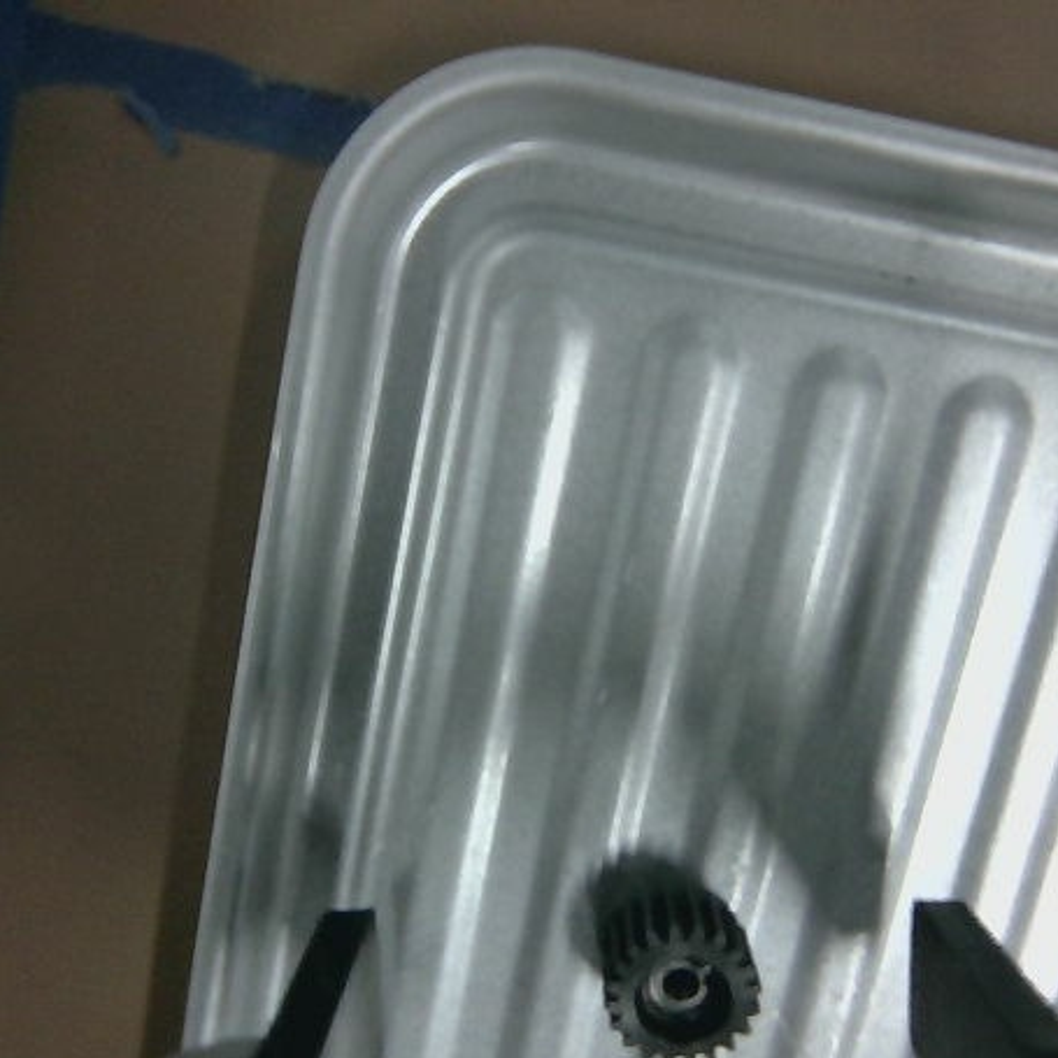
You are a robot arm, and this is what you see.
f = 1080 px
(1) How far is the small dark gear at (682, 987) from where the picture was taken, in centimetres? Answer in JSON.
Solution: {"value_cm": 15.6}
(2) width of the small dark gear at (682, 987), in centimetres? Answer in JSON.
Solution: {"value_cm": 2.1}
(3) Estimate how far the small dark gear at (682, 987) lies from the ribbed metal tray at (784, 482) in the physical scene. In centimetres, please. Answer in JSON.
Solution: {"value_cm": 7.4}
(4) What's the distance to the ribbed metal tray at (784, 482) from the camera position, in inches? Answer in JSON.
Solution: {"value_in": 5.8}
